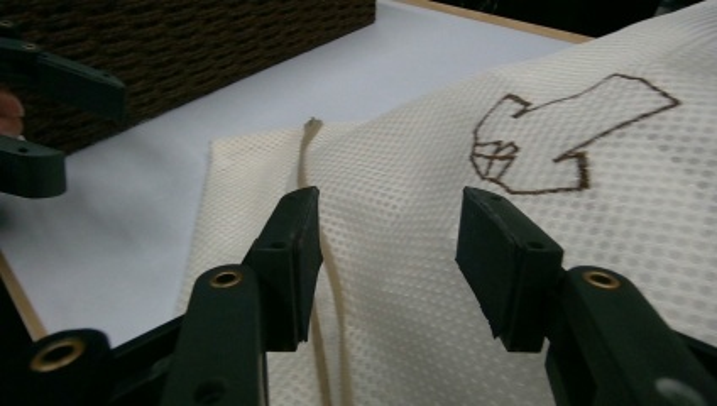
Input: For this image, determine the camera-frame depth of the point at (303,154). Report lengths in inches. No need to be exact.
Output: 9 inches
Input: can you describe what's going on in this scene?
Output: a dark gripper is held open over a piece of off-white mesh fabric that has a brown outline on it and a tan strip running along it. the fabric is on a white surface, with a dark brown woven object behind it. part of another dark gripper shows at the left edge.
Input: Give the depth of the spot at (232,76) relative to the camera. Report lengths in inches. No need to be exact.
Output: 14 inches
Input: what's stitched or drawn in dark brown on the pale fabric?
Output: an angular outline shape, a bit like an arrow
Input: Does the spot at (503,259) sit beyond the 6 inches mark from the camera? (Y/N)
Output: N
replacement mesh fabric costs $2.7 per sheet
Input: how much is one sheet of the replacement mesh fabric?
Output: it costs $2.7 per sheet.
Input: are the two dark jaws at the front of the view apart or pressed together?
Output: they're apart, with a gap between them.
